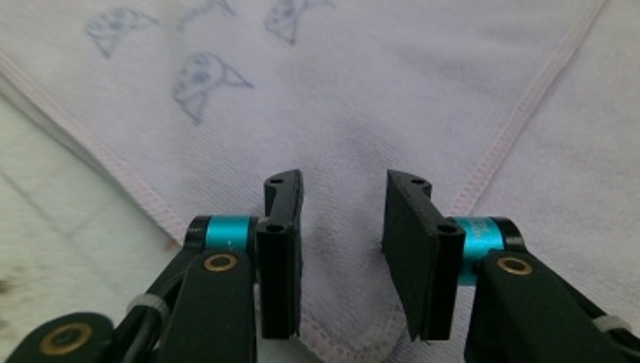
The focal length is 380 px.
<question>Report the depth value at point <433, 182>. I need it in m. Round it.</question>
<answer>Point <433, 182> sits 0.12 m from the camera.</answer>
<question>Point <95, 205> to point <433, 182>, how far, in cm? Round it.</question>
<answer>distance from point <95, 205> to point <433, 182> is roughly 11 cm</answer>
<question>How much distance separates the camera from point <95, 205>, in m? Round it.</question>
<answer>The distance between the lens and point <95, 205> is 0.12 m.</answer>
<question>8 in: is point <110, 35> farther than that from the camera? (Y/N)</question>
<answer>N.</answer>
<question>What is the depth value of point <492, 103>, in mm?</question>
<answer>The estimated depth of point <492, 103> from the camera is 142 mm.</answer>
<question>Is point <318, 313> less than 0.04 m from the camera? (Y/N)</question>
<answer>N.</answer>
